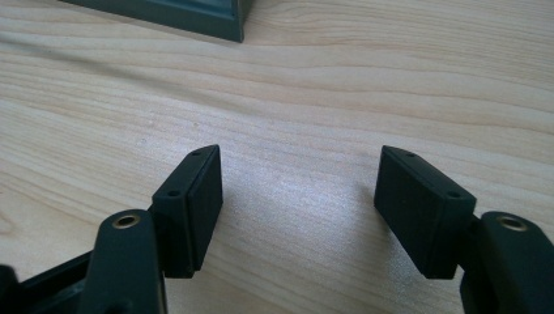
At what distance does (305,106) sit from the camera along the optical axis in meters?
0.128

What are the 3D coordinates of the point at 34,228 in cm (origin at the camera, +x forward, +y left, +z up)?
(10.1, 8.7, -2.6)

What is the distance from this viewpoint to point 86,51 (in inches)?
5.74

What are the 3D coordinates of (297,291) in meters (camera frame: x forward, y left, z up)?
(0.091, -0.007, -0.043)

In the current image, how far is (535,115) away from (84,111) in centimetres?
20.1

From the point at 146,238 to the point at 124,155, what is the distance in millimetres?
70

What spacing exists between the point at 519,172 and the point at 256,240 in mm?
106

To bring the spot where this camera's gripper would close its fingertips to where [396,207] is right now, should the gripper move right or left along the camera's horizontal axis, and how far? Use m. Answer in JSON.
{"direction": "right", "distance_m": 0.025}

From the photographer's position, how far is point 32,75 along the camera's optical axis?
0.452 feet

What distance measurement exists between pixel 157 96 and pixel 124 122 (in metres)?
0.019

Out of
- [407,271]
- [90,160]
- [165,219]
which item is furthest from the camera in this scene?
[90,160]

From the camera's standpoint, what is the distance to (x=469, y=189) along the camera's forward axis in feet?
0.354

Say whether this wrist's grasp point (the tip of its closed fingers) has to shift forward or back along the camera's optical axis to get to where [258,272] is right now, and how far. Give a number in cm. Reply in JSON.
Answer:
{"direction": "back", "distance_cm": 1.9}

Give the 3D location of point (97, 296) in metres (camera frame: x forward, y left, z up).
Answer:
(0.045, 0.029, -0.022)

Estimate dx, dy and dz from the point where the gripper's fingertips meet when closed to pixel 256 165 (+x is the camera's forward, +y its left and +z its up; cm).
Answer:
(0.1, 1.7, 0.3)

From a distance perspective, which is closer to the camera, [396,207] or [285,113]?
[396,207]

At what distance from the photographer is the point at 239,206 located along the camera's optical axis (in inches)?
4.13

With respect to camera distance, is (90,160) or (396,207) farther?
(90,160)

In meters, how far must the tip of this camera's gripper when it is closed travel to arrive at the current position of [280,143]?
0.015

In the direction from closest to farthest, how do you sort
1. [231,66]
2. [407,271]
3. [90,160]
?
[407,271] < [90,160] < [231,66]

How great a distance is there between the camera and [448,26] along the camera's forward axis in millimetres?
156

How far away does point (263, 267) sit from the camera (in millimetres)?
94

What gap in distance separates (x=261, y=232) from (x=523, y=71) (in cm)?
14.9

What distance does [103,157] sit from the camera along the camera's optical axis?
11.5 cm

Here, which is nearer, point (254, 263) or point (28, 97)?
point (254, 263)

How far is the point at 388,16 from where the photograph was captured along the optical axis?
0.160 m

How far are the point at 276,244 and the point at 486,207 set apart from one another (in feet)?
0.260
